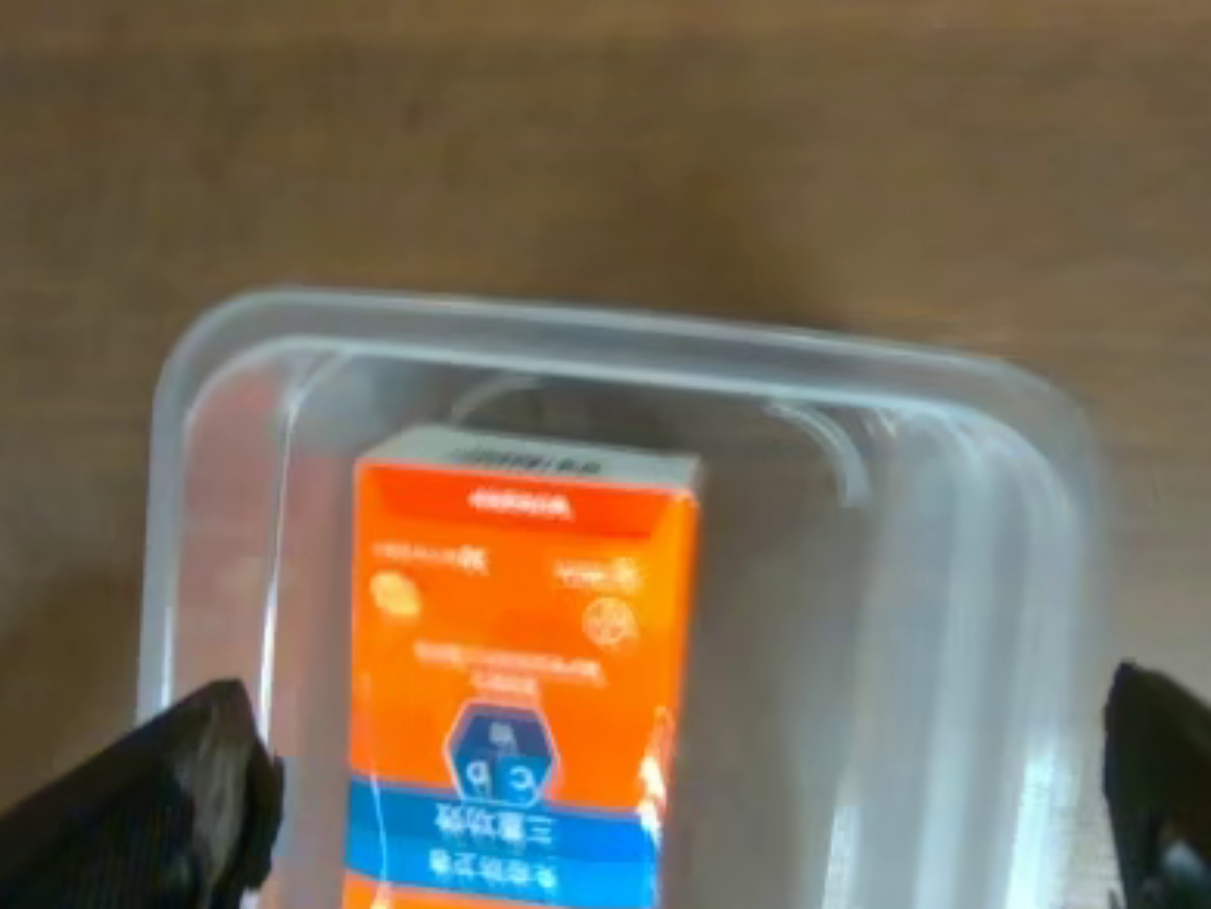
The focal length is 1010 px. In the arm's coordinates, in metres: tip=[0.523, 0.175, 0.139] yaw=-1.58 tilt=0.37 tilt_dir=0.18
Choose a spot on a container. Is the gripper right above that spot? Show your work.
Container: at (895, 617)
Spot straight below the gripper: (673, 555)
Offset right in the picture ≈ 0.049 m
Offset up in the picture ≈ -0.033 m
Picture right, in the arm's axes = (cos(yaw), sin(yaw)) = (cos(-1.58), sin(-1.58)) = (-0.009, -1.000)
Picture up, in the arm's axes = (-sin(yaw), cos(yaw)) = (1.000, -0.009)
Move = offset right × picture right + offset up × picture up = 0.049 × (-0.009, -1.000) + (-0.033) × (1.000, -0.009) = (-0.033, -0.049) m
Target = tip + move = (0.523, 0.175) + (-0.033, -0.049) = (0.490, 0.126) m
Length of the move = √((-0.033)² + (-0.049)²) = 0.059 m
Lined up (within 0.02 m)? 0.059 ≥ 0.02, so no
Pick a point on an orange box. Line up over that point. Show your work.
Orange box: at (521, 536)
Spot straight below the gripper: (673, 555)
Offset right in the picture ≈ -0.025 m
Offset up in the picture ≈ 0.002 m
Picture right, in the arm's axes = (cos(yaw), sin(yaw)) = (cos(-1.58), sin(-1.58)) = (-0.009, -1.000)
Picture up, in the arm's axes = (-sin(yaw), cos(yaw)) = (1.000, -0.009)
Move = offset right × picture right + offset up × picture up = -0.025 × (-0.009, -1.000) + 0.002 × (1.000, -0.009) = (0.002, 0.025) m
Target = tip + move = (0.523, 0.175) + (0.002, 0.025) = (0.525, 0.200) m
Length of the move = √(0.002² + 0.025²) = 0.025 m
Lined up to begin with (within 0.02 m)? 0.025 ≥ 0.02, so no
